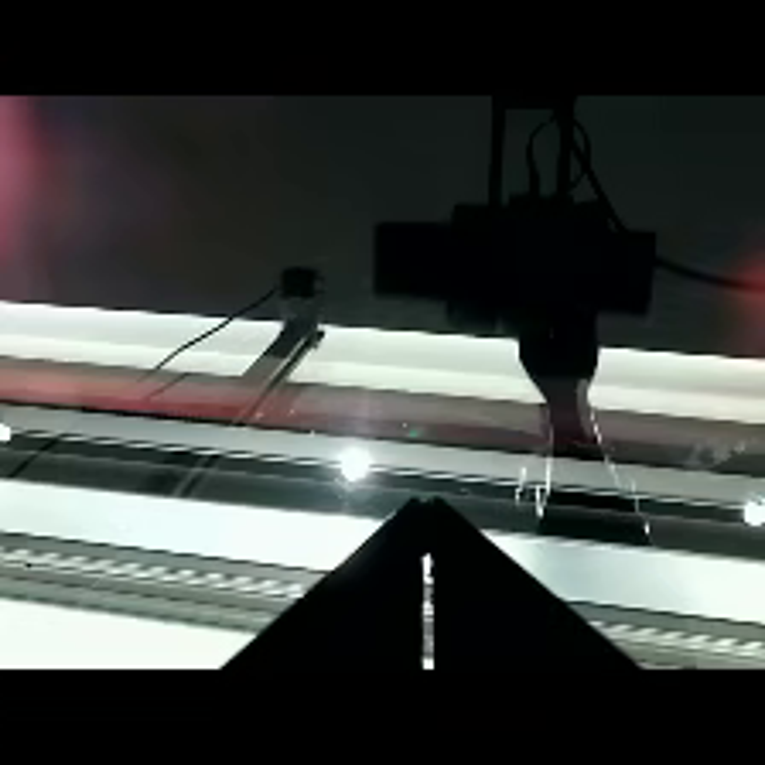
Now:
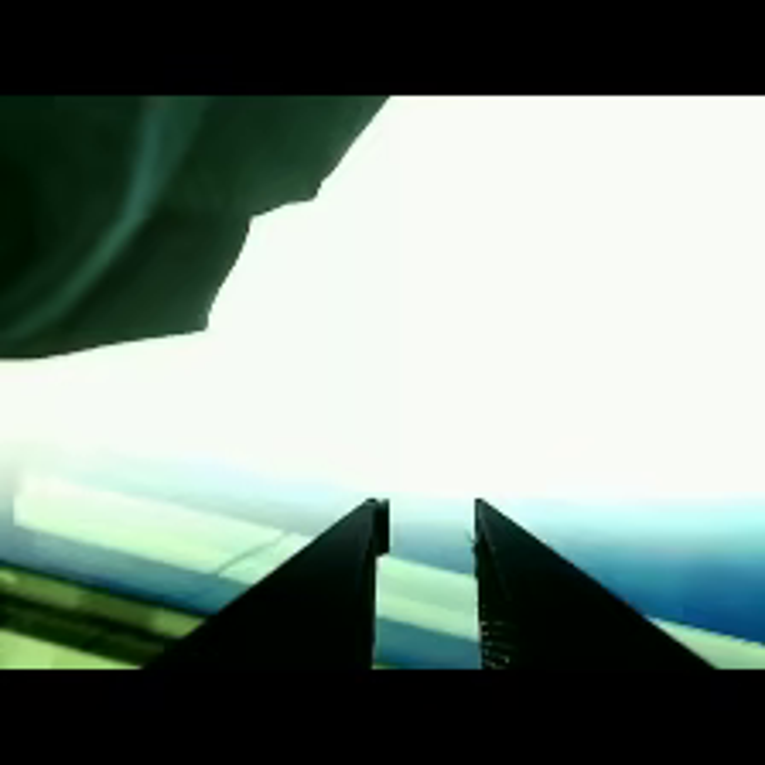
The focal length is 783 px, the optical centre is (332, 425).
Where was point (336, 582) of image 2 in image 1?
on the gripper
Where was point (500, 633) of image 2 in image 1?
on the gripper
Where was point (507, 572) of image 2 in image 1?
on the gripper
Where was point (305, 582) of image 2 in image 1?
on the gripper
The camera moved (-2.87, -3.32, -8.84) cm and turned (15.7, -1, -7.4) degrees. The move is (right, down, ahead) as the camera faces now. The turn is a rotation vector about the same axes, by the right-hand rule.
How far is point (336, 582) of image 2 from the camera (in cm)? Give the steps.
In image 1: it moves with the camera, so can't triangulate
Depth ≈ 12.4 cm
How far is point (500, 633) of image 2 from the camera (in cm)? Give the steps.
In image 1: it moves with the camera, so can't triangulate
Depth ≈ 13.5 cm
